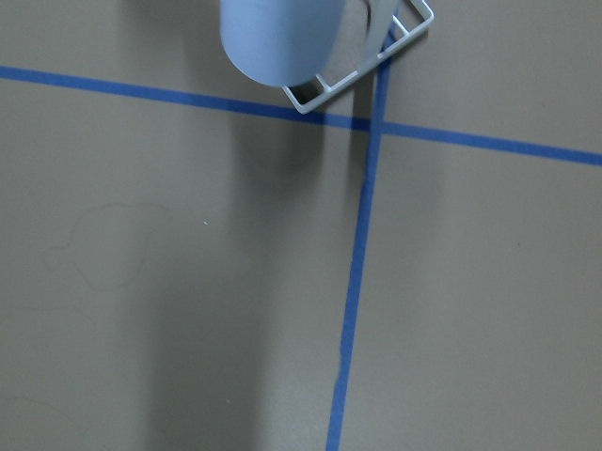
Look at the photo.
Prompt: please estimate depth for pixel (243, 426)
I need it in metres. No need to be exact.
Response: about 0.34m

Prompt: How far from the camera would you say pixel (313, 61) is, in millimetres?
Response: about 274mm

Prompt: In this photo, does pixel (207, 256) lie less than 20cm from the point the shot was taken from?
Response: no

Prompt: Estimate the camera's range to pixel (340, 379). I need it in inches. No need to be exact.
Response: about 14in

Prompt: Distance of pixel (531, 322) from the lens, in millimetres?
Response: about 347mm

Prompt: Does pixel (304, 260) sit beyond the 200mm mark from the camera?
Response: yes

